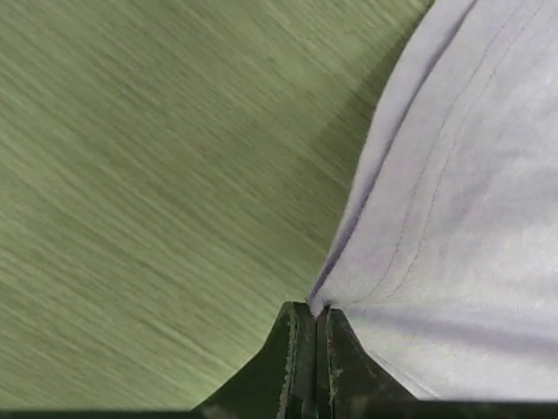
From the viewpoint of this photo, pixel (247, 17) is 193 millimetres away.
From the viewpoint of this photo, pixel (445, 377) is 217 millimetres away.
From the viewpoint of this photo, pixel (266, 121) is 199 millimetres away.
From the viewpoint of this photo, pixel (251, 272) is 208 millimetres away.
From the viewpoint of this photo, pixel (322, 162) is 204 millimetres away.
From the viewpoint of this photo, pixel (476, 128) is 202 millimetres away.
